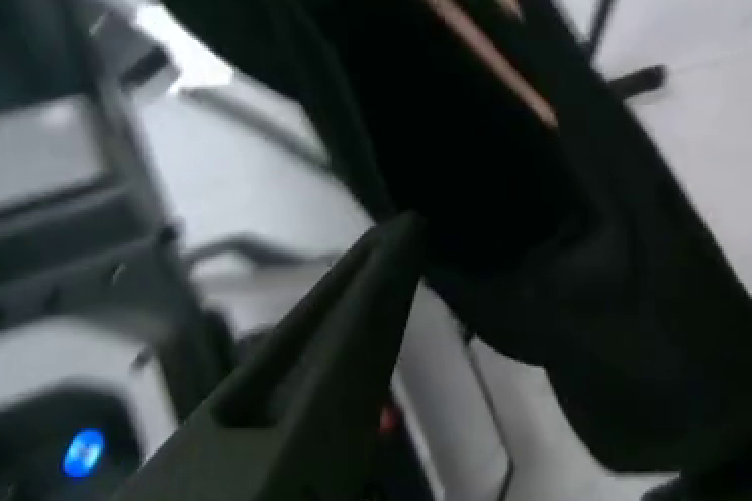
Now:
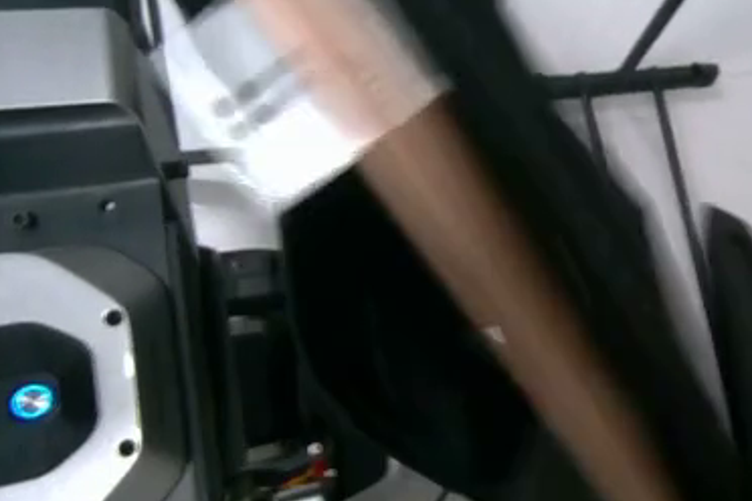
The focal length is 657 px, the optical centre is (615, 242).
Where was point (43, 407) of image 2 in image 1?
[94, 451]
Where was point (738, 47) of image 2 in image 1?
[681, 45]
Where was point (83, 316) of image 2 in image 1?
[114, 365]
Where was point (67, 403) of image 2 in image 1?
[114, 447]
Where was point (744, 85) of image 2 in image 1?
[694, 79]
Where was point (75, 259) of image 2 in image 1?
[96, 320]
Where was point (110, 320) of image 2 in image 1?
[138, 362]
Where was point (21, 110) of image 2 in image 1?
[24, 198]
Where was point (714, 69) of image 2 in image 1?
[661, 70]
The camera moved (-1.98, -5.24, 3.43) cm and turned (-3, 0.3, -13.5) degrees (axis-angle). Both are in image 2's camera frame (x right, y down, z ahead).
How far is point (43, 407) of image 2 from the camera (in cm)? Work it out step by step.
Same point in image 1: (94, 451)
Lens distortion: too large to triangulate
Estimated depth ≈ 31.1 cm
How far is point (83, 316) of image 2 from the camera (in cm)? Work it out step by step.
Same point in image 1: (114, 365)
Lens distortion: small
Without the rotation = (114, 365) rotated by (3, -0.3, 13.5) degrees = (100, 210)
Disparity in y = 210 - 316 = -106 px
Pixels from centre = 210 - 242 = -32 px
Depth = (focal length × move down - pixels from centre × move ahead) / disparity = (657 × (-5.24) - (-32) × 3.43) / (-106) = (-3442.68 - (-109.76)) / (-106) = -3332.92 / (-106) = 31.4 cm
